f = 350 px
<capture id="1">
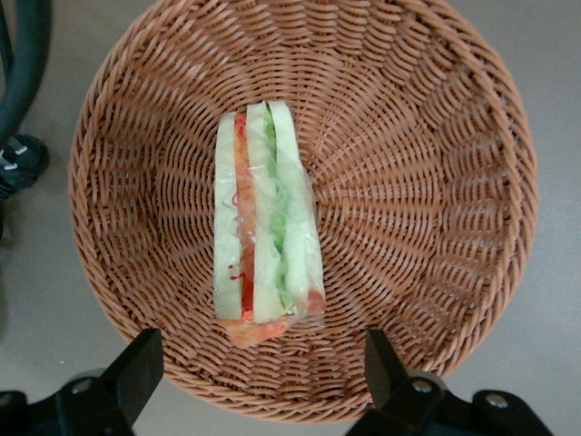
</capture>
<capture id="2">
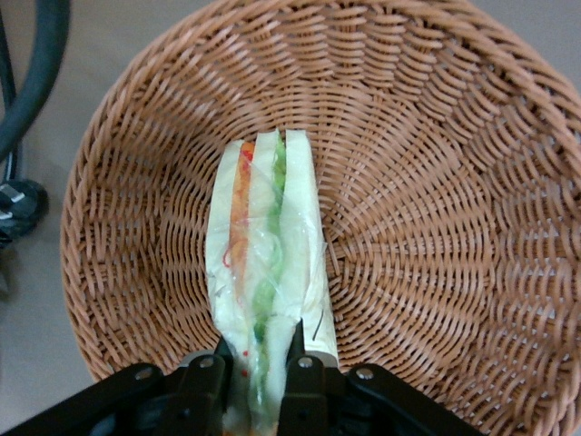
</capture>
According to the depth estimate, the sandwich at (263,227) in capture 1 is 0.173 meters from the camera.
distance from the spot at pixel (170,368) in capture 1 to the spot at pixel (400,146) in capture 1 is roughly 0.222 meters
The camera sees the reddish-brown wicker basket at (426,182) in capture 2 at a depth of 0.207 meters.
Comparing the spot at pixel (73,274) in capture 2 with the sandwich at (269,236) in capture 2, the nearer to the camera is the sandwich at (269,236) in capture 2.
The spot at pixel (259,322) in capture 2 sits 0.131 meters from the camera.
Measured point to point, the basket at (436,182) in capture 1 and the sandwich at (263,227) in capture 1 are 0.139 meters apart.
